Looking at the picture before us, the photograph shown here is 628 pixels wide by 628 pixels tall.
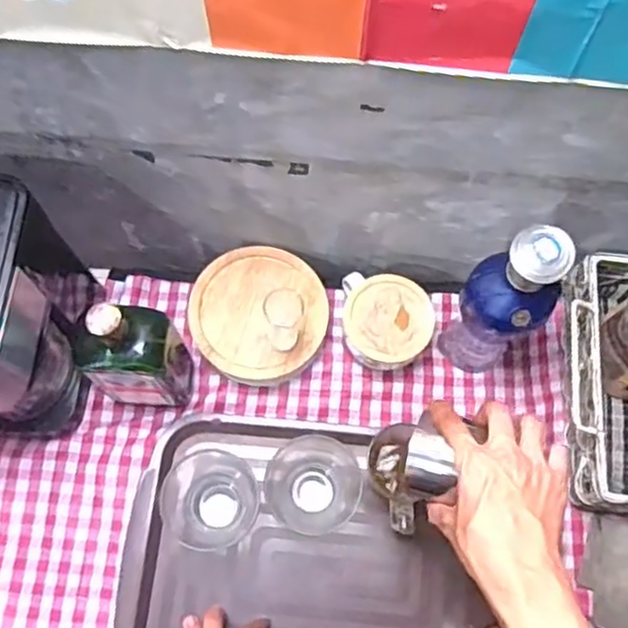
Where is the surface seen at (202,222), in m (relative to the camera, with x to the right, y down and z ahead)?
(-0.122, -0.100, 0.737)

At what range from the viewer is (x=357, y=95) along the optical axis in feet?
1.727

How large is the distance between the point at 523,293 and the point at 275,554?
371 millimetres

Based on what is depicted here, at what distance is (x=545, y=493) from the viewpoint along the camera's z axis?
0.488 meters

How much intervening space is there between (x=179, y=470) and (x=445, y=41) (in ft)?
1.655

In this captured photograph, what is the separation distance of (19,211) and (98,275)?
226 mm

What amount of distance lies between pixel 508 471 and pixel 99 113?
17.43 inches

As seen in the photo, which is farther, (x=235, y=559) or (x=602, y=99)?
(x=235, y=559)

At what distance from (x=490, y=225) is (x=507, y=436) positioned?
25.3 centimetres

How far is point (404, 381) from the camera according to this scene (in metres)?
0.774

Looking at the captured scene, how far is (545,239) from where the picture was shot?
1.804 ft

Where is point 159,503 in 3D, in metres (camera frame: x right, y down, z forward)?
(-0.165, 0.203, 0.721)

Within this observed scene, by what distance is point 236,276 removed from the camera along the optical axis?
761 millimetres

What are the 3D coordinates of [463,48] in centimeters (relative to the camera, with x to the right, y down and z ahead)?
(10.4, -18.4, 46.8)

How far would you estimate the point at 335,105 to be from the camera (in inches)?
21.15

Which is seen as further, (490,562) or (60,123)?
(60,123)

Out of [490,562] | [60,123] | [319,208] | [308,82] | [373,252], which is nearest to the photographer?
[490,562]

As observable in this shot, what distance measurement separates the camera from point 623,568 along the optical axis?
2.162ft

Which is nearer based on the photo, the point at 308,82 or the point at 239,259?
the point at 308,82

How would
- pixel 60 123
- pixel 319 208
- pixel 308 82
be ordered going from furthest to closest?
pixel 319 208
pixel 60 123
pixel 308 82

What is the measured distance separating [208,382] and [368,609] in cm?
29.8

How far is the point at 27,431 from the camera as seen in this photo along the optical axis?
738mm

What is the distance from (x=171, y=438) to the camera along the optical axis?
0.744m
